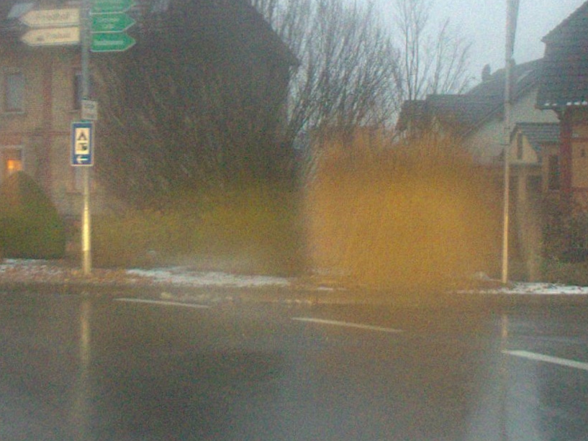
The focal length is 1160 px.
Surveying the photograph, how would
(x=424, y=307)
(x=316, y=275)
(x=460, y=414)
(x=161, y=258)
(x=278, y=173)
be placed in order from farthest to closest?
1. (x=278, y=173)
2. (x=161, y=258)
3. (x=316, y=275)
4. (x=460, y=414)
5. (x=424, y=307)

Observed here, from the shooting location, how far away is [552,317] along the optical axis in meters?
15.8

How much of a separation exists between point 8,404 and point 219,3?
16973 millimetres

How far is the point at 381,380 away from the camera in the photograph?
16296mm

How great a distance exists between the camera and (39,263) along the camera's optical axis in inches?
793

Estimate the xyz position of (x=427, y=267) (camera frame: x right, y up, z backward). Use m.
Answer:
(1.85, -0.61, -16.57)

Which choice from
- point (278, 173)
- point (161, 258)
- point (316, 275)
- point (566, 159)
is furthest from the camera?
point (566, 159)

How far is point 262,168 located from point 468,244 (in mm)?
7434

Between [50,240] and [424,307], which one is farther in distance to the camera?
[50,240]

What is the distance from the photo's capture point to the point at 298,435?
6.94 meters

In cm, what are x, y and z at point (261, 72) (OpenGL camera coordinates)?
(-69, 305, -2500)

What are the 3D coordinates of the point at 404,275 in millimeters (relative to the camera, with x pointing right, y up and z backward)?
(1522, -726, -16601)

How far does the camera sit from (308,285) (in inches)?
627

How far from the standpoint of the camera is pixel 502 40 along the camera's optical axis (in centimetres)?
1646

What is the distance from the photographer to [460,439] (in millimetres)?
16420

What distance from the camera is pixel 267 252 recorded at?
1764 centimetres

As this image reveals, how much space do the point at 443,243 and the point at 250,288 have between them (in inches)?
113

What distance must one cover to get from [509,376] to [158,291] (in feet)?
16.2

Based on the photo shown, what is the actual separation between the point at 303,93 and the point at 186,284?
25.2 ft

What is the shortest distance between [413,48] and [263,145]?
5088 mm

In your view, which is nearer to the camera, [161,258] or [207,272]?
[207,272]

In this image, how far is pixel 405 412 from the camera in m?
16.3

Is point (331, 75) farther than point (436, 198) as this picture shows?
Yes
